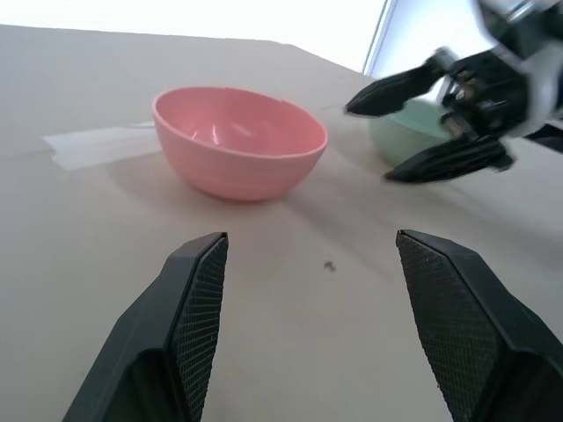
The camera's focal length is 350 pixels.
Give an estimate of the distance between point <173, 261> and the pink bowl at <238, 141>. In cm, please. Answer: 27.3 centimeters
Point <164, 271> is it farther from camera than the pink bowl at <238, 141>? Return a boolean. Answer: false
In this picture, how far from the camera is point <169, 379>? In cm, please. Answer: 6.1 centimeters
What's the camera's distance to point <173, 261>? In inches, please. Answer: 3.1 inches
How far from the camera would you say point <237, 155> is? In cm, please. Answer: 22.9 centimeters
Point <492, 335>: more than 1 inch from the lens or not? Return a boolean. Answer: true
